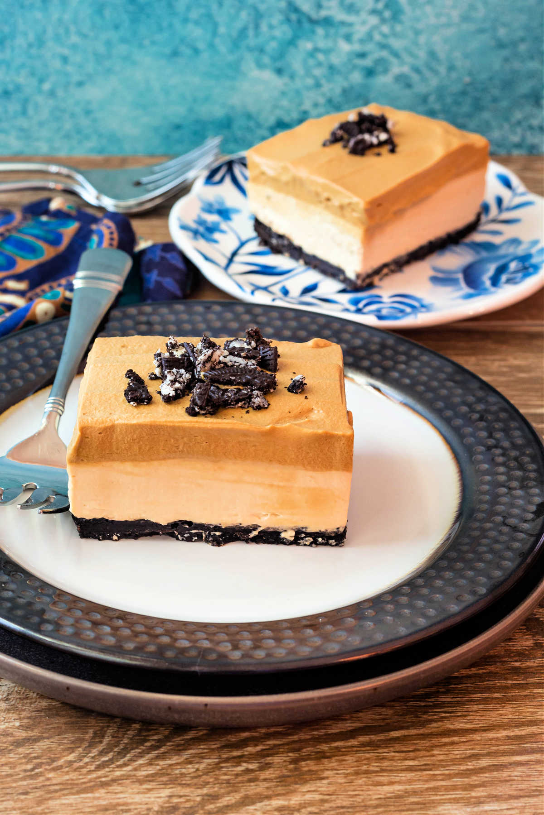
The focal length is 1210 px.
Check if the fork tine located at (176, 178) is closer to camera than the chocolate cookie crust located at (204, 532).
no
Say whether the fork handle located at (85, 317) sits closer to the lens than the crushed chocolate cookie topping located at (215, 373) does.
no
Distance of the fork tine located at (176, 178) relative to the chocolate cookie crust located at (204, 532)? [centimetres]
Somewhere around 24.2 cm.
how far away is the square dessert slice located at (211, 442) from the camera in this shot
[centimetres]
Close to 29.6 cm.
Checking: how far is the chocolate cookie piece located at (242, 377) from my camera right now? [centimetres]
Estimated at 30.4 cm.
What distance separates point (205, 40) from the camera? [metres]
The depth is 0.603 m.
